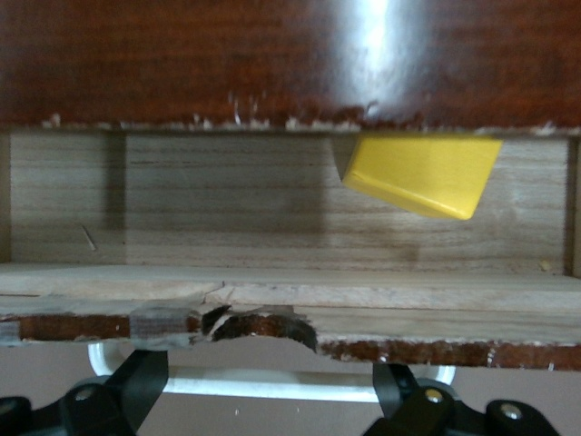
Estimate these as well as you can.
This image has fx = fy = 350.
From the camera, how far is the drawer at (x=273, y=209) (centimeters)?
around 18.3 centimetres

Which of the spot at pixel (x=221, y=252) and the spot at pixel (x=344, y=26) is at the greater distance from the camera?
the spot at pixel (x=221, y=252)

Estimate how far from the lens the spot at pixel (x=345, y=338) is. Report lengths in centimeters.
around 9.4 centimetres

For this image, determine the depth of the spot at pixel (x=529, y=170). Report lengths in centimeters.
around 17.7 centimetres

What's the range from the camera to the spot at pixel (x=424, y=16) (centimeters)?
around 9.7 centimetres

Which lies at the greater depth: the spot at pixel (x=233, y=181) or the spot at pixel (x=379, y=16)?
the spot at pixel (x=233, y=181)

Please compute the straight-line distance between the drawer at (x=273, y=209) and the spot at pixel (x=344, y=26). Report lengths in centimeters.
around 10.0 centimetres

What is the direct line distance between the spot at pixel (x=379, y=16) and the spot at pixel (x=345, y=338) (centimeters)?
around 9.0 centimetres

